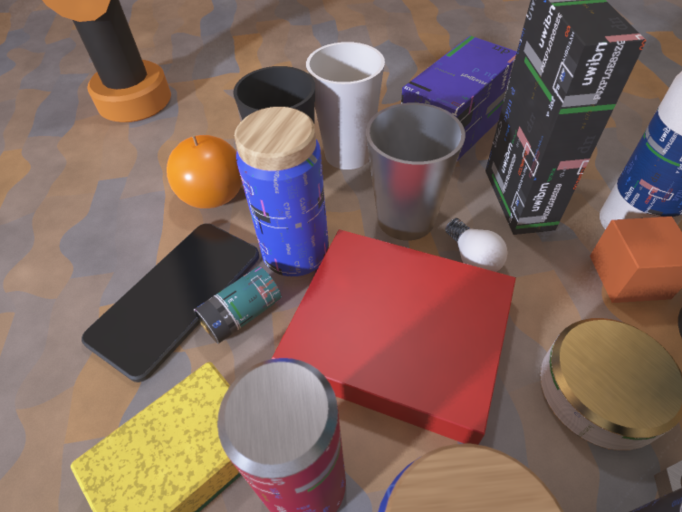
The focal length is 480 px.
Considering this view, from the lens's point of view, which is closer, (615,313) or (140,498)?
(140,498)

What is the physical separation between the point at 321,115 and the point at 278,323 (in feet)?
0.661

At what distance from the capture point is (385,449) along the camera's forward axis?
32.5 centimetres

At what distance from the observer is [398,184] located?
37.4 cm

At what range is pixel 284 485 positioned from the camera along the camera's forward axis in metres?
0.205

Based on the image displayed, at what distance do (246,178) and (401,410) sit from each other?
0.191 metres

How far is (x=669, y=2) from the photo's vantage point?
704mm

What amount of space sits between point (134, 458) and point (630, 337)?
13.25 inches

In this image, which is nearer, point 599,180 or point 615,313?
point 615,313

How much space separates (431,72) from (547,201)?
175mm

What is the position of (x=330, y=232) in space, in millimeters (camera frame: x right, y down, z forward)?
(-10, -22, 447)

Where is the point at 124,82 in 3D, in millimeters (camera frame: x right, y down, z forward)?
(-247, -197, 541)

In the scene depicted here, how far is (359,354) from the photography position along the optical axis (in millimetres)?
337

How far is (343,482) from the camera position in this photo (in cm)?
28.6

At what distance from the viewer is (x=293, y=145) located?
12.33 inches

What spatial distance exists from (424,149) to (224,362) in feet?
0.811

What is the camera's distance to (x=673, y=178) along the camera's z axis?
36.2cm

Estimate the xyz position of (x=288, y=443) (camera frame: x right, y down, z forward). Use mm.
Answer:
(-22, 78, 199)

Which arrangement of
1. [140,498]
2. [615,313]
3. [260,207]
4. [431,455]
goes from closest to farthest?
1. [431,455]
2. [140,498]
3. [260,207]
4. [615,313]

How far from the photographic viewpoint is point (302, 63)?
2.074 feet

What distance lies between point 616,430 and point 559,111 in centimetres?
21.4

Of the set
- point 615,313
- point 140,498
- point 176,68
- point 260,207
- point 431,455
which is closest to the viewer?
point 431,455
